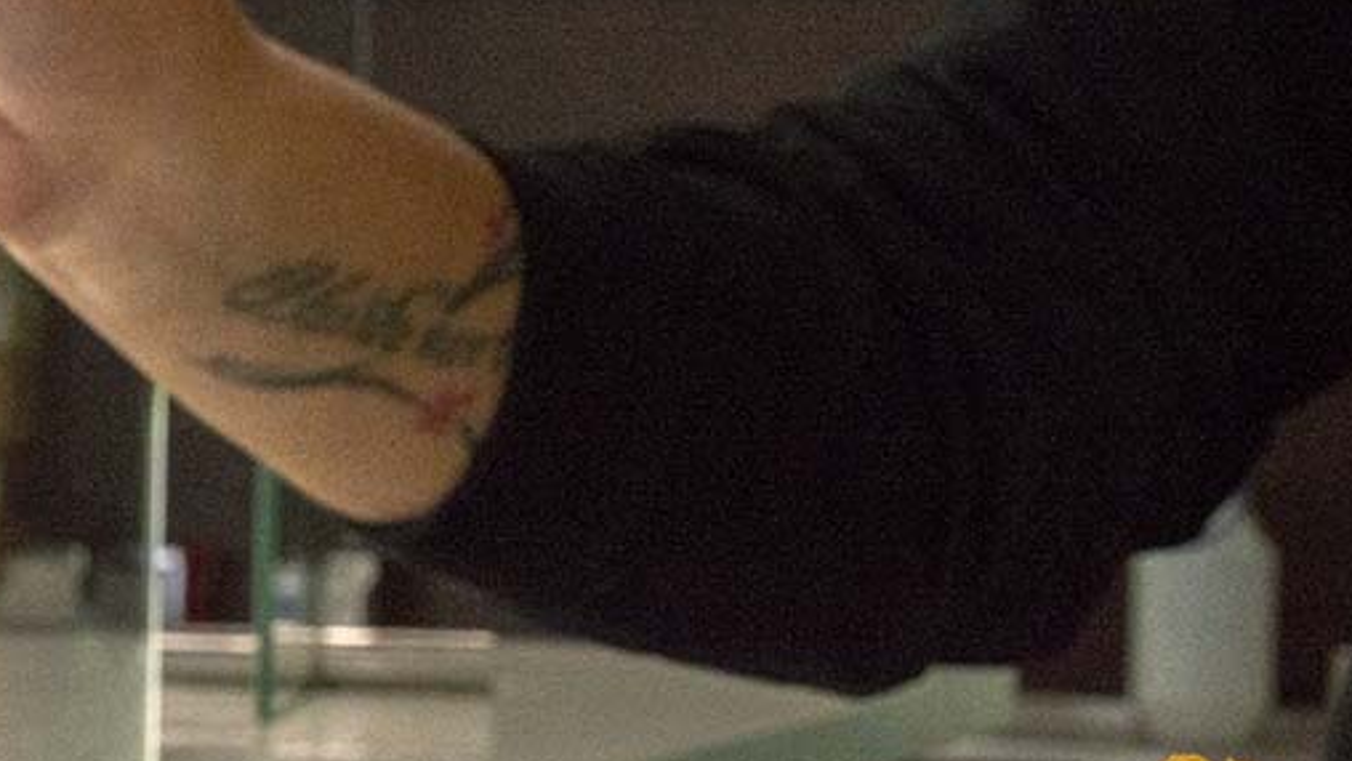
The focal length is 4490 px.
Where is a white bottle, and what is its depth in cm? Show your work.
Pixel: (1206, 634)
Endpoints: (1193, 749), (1225, 501)
Size in the image = √((1225 - 1193)² + (749 - 501)²) = 250 px
Real size ≈ 12.1 cm
Distance from the camera = focal length · real size / size in the image = 4490 · 12.1 / 250 = 217.3 cm
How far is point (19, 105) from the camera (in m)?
1.027
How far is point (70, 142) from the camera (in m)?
1.040
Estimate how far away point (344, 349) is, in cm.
109.4
